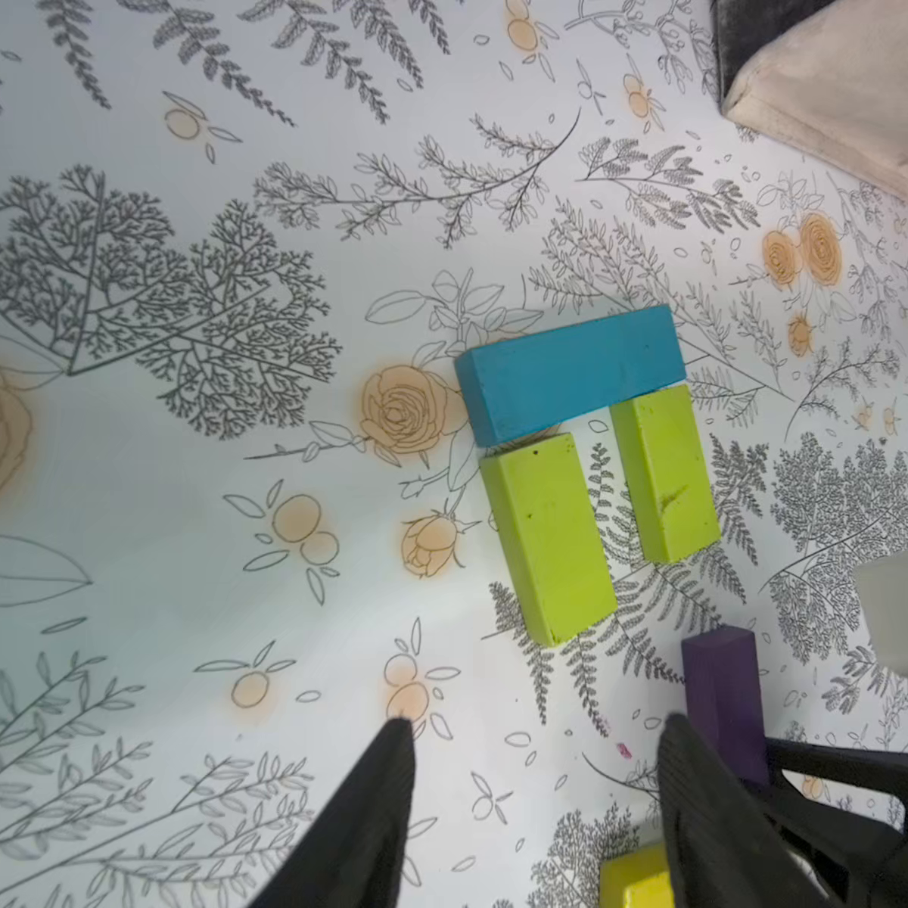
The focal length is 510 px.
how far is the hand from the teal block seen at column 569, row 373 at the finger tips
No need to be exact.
Approx. 11 cm.
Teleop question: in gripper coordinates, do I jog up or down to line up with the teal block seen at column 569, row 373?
Up.
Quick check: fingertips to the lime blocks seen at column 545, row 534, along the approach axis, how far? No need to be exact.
Approx. 7 cm.
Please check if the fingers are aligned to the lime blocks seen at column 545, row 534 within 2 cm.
Yes.
